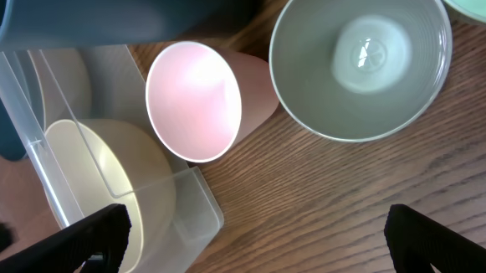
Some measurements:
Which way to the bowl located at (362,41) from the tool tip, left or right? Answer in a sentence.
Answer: From the hand's current position, the bowl located at (362,41) is to the right.
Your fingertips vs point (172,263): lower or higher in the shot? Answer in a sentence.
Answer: In the shot, the fingertips appear higher than point (172,263).
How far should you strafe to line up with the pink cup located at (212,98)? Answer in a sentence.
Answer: The horizontal offset in the image from the tool tip to the pink cup located at (212,98) is 3 cm left.
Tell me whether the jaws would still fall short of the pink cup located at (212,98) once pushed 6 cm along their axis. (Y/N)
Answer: Y
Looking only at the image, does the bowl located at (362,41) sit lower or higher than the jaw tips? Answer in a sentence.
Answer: In the image, the bowl located at (362,41) appears higher than the jaw tips.
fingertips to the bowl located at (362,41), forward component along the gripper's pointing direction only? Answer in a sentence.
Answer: Only counting the approach direction, the bowl located at (362,41) is forward of the fingertip plane by 12 cm.
